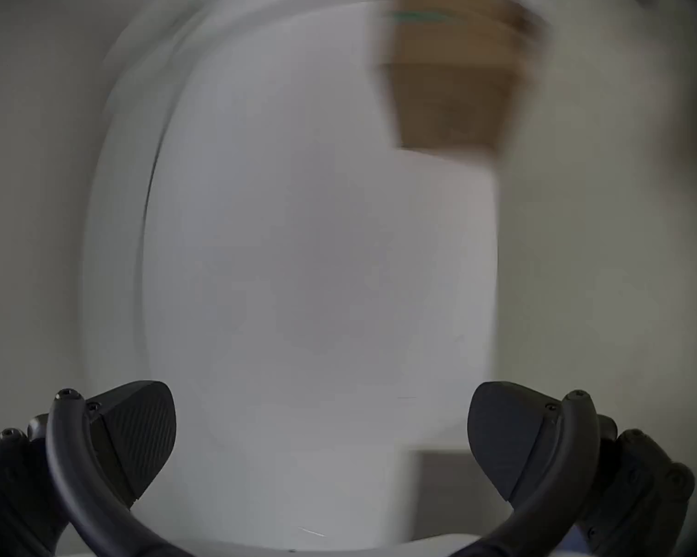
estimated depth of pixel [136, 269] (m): 1.91
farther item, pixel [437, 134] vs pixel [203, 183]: pixel [203, 183]
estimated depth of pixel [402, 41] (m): 0.60
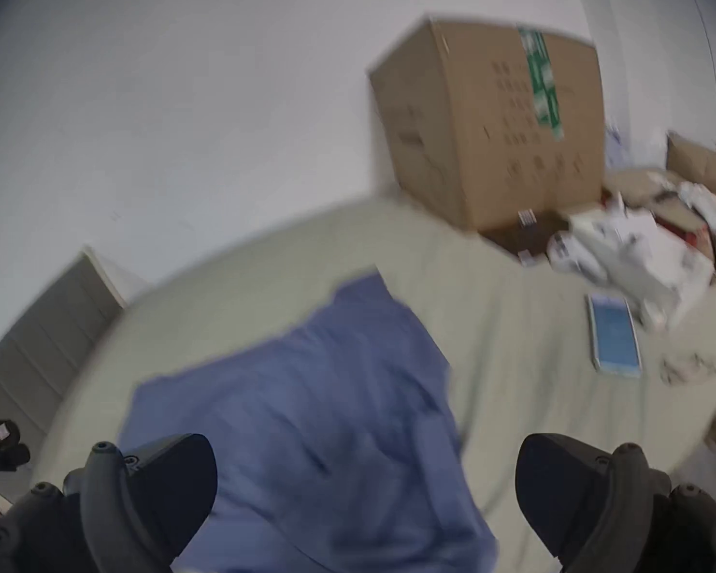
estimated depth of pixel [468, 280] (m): 0.48
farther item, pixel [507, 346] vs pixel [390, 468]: pixel [507, 346]
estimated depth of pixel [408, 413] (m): 0.30
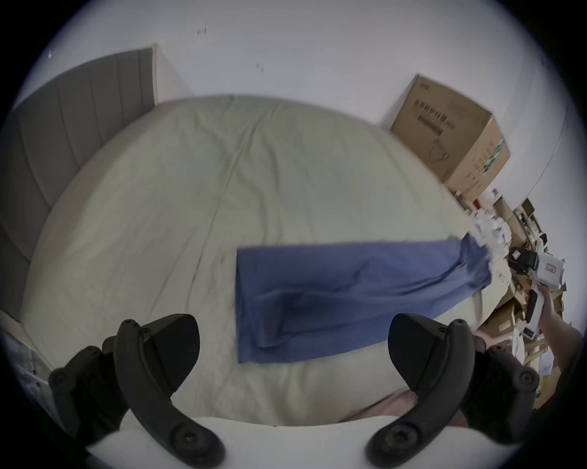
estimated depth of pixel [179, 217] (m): 0.23
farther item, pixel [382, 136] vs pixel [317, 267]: pixel [382, 136]
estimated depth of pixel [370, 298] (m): 0.21
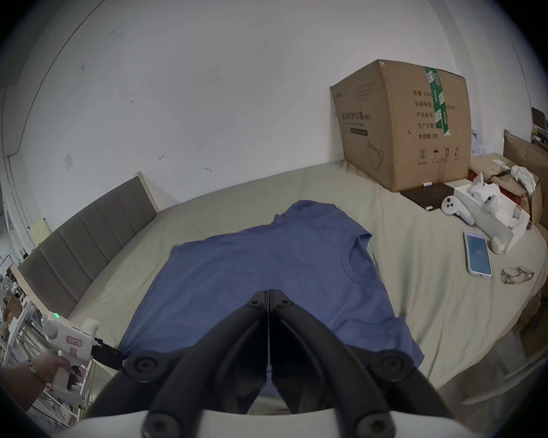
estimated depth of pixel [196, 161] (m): 1.13
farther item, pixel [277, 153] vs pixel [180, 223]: pixel [277, 153]
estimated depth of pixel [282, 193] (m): 0.83
